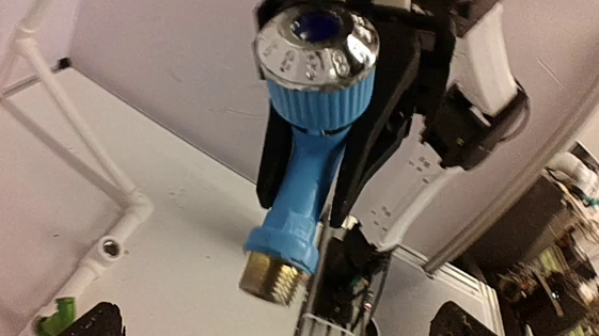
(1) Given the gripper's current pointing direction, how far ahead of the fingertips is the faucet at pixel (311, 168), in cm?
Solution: 5.0 cm.
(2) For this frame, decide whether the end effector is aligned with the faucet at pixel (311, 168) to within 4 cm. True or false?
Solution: True.
